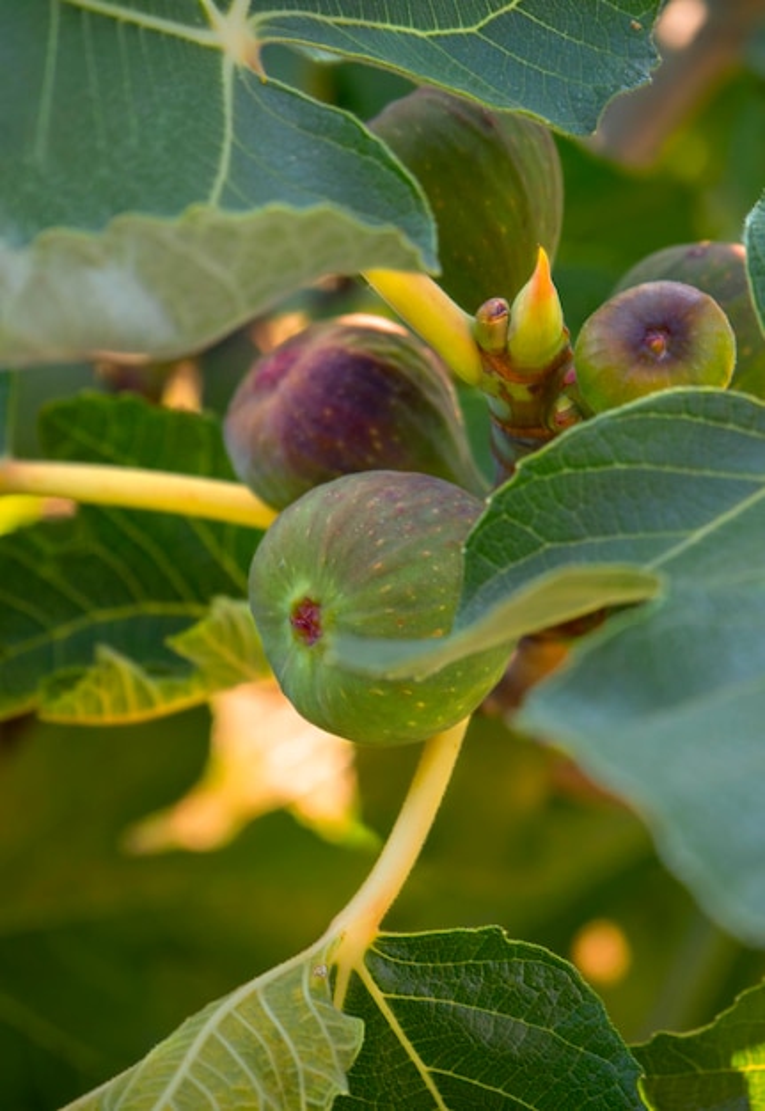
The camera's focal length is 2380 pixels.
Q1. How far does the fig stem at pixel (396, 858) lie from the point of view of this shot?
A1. About 0.415 m

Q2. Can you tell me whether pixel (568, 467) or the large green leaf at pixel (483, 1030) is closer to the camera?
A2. Pixel (568, 467)

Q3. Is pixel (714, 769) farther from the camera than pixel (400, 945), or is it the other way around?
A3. Pixel (400, 945)

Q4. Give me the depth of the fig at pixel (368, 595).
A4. About 0.381 m

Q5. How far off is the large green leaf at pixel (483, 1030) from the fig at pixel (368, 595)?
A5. About 0.085 m

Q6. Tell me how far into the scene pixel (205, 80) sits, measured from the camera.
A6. About 0.401 m

